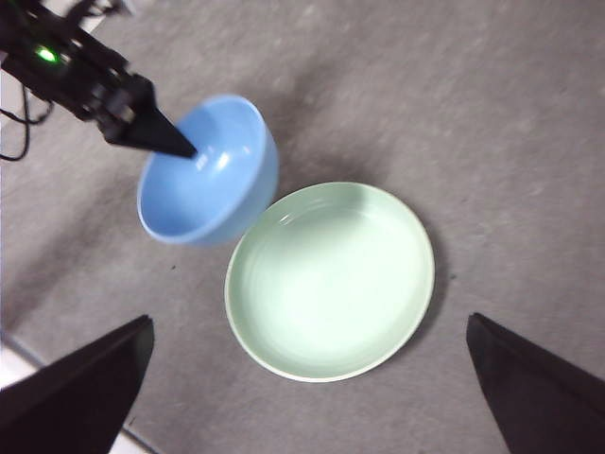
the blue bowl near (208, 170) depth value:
420 millimeters.
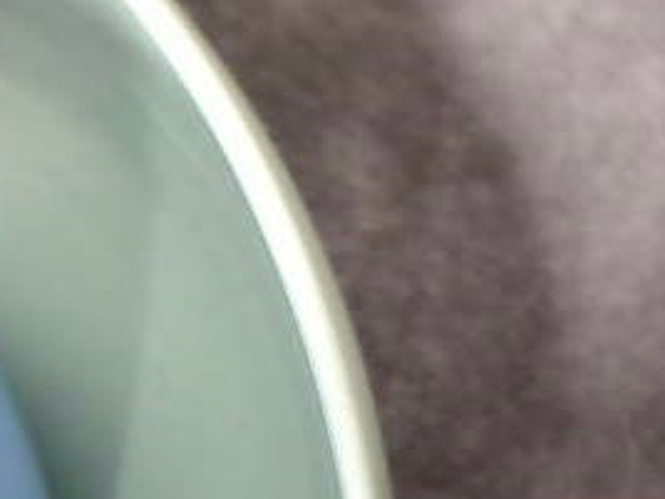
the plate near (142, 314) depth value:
139 millimeters.
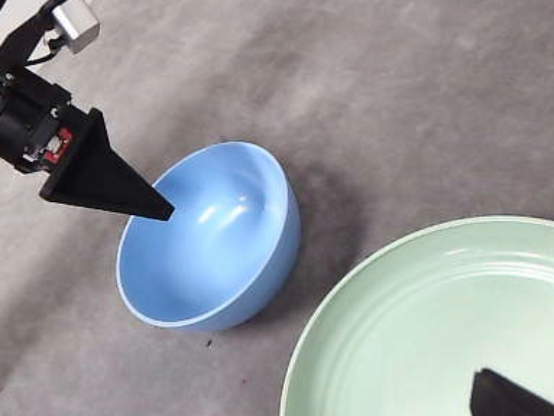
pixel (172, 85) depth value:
617 millimeters.
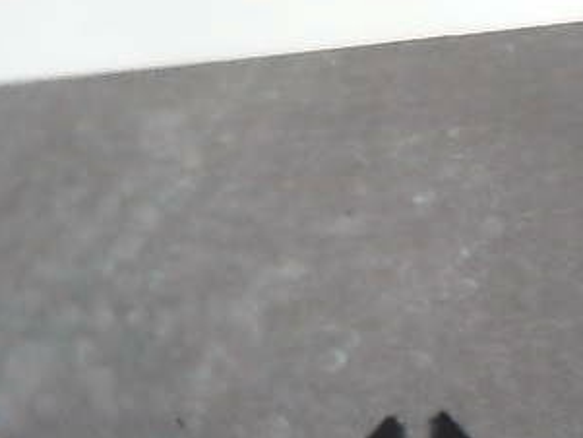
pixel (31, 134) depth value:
673 millimeters.
